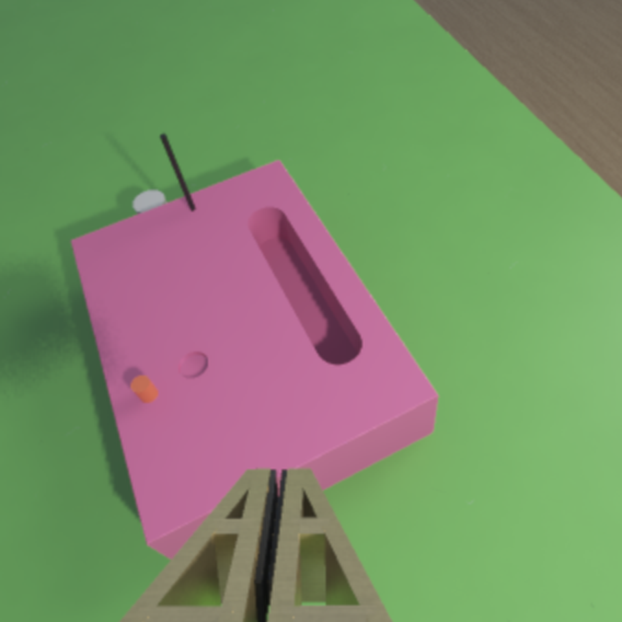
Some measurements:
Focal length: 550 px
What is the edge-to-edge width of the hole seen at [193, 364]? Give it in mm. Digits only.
17

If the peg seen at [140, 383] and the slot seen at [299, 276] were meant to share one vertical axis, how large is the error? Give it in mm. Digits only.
111

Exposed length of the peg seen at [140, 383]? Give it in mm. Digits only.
13

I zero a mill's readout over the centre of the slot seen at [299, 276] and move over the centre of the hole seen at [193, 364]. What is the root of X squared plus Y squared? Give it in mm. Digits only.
83

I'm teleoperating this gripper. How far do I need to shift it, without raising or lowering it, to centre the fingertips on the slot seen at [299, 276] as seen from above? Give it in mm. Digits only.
179

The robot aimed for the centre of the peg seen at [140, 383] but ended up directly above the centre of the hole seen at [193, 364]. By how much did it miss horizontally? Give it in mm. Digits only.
28

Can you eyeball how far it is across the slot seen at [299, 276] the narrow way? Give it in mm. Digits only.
27

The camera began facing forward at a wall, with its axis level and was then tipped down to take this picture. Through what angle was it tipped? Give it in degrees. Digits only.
55

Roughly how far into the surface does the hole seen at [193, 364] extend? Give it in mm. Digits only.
4

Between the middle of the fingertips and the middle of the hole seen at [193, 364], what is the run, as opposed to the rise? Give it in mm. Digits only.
145

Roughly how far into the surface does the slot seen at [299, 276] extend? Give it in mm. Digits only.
32

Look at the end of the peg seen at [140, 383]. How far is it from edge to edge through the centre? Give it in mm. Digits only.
10

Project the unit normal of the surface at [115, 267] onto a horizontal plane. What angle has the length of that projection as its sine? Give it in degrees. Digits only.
0

